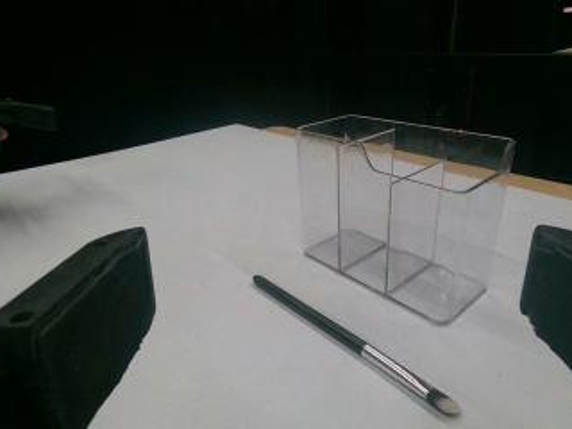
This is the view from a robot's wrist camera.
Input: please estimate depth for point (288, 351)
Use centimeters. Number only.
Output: 22.0
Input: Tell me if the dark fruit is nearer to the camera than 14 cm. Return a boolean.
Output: no dark fruit visible
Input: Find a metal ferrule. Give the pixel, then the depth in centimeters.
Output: (392, 365), 19.9 cm
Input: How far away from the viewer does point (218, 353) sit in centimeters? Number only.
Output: 22.2
